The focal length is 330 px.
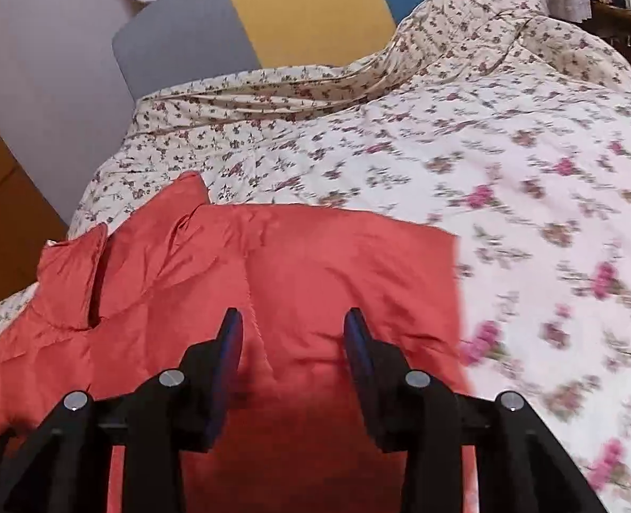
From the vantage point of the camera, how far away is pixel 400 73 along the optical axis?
722mm

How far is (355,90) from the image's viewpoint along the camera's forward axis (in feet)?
2.38

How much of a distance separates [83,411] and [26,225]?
173.3cm

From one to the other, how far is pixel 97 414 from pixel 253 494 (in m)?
0.09

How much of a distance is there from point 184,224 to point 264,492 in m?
0.22

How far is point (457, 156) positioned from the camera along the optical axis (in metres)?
0.28

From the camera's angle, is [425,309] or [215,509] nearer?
[215,509]

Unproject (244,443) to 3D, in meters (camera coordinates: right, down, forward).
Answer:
(-0.032, 0.090, 0.137)

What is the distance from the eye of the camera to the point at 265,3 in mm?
662

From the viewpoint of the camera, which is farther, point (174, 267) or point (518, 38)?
point (518, 38)

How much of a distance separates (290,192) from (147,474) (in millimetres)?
289

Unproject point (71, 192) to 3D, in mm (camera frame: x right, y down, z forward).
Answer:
(-1230, -310, 1308)

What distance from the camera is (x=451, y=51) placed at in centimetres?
72.4

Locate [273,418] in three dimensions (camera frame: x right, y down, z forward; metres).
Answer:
(-0.019, 0.078, 0.143)

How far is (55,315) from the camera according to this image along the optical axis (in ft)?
0.79

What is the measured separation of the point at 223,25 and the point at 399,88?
0.49 m

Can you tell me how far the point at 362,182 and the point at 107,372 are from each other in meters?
0.26

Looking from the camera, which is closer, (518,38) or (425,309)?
(425,309)

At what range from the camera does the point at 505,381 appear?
0.15 m

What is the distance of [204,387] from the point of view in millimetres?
79

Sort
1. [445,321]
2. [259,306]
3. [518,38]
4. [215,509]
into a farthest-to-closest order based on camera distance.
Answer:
[518,38] > [259,306] > [445,321] > [215,509]

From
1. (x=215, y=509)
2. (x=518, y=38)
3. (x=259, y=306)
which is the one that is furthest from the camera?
(x=518, y=38)

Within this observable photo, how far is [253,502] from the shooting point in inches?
4.54
